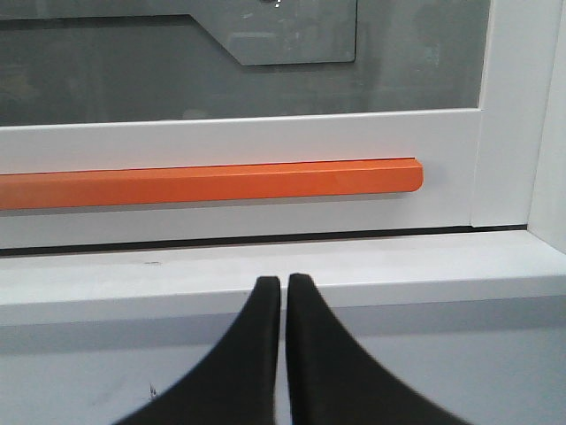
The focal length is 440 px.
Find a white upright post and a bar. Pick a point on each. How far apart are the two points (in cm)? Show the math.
White upright post: pixel (504, 107), depth ≈ 35.6 cm
Bar: pixel (208, 183), depth ≈ 34.2 cm
Gap across the image ≈ 24.5 cm
Depth gap = 35.6 − 34.2 = 1.4 cm
Straight-line distance = √(gap across the image² + depth gap²) = √(24.5² + 1.4²) = 24.5 cm
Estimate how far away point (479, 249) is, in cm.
37.1
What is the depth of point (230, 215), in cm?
37.2
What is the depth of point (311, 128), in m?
0.36
